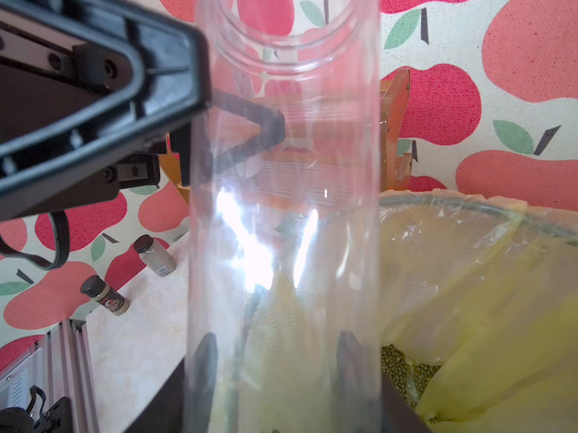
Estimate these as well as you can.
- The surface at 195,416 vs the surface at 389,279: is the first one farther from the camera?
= No
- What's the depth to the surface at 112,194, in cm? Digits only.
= 11.2
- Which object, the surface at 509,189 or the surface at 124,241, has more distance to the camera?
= surface at 124,241
